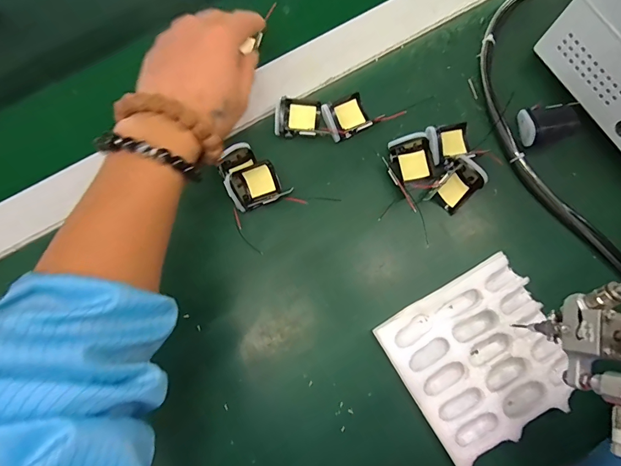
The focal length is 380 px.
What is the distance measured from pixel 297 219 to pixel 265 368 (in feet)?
0.447

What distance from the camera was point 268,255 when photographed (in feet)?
1.139

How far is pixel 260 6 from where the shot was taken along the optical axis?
0.407 meters

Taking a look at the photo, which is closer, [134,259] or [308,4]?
[134,259]

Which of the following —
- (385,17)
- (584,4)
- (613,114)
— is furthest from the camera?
(385,17)

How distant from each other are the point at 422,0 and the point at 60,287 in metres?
0.399

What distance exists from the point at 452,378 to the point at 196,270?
0.796 feet

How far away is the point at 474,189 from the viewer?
1.134 feet

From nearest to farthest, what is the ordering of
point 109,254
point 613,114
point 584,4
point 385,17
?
point 109,254
point 584,4
point 613,114
point 385,17

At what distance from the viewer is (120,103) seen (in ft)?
0.868

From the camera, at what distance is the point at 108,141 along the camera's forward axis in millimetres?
242

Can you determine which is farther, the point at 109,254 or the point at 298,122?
the point at 298,122

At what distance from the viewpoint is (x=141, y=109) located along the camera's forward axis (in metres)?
0.257

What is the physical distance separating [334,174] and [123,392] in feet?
0.806

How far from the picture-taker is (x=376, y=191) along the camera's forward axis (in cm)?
35.2

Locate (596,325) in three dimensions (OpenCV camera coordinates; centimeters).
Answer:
(14.8, 4.8, 19.3)

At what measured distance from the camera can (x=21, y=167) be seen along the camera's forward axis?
549 millimetres

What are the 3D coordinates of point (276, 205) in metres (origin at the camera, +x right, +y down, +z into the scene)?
(-0.032, -0.026, 0.353)

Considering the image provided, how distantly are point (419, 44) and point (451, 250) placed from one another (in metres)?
0.209

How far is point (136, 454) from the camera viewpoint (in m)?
0.195

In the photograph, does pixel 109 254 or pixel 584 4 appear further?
pixel 584 4

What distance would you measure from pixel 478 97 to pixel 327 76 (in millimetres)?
149

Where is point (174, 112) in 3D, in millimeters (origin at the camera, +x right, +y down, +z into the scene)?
(-91, -81, 257)
